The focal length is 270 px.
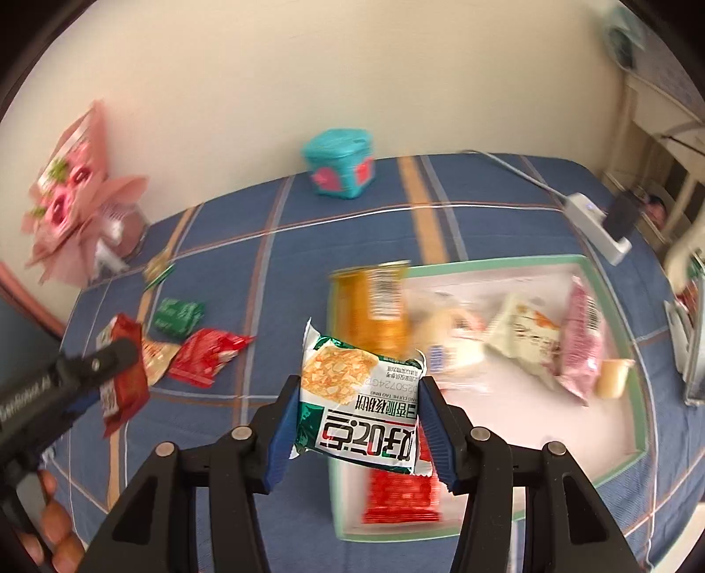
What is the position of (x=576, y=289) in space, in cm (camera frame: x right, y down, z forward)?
(20.7, -1.9, 19.3)

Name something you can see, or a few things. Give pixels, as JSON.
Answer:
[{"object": "shallow green-rimmed white tray", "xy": [617, 459]}]

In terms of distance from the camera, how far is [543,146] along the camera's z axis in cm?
36.6

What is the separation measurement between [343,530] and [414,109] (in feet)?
1.757

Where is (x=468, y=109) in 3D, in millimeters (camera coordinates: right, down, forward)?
(186, -338, 334)

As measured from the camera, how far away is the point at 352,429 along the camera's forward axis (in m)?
0.107

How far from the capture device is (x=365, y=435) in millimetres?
106

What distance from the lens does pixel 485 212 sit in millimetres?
313

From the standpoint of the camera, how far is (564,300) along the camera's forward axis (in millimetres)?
235

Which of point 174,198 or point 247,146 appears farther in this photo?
point 174,198

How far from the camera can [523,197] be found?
32.4 centimetres

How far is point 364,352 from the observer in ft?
0.399

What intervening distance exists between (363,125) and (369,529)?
51.9cm

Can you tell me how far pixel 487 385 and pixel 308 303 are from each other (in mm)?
196

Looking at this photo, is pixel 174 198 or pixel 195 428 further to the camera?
pixel 174 198

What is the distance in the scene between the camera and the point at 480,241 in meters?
0.290

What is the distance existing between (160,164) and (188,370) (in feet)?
1.446

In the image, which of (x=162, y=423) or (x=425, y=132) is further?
(x=425, y=132)
